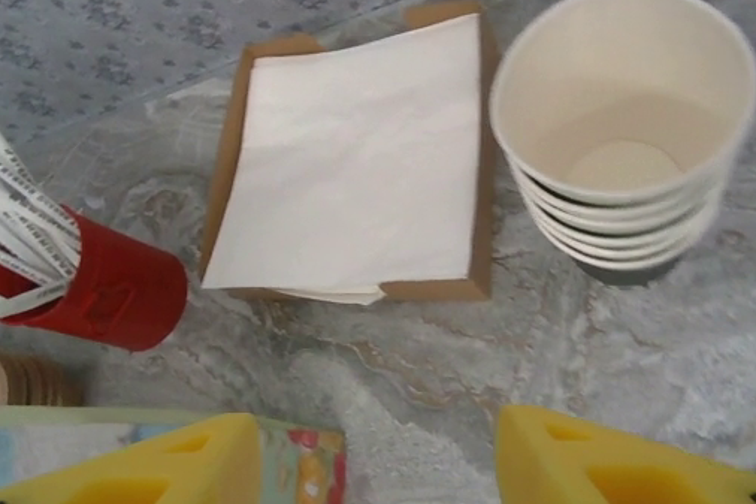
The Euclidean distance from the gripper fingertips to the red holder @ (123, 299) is forty centimetres.
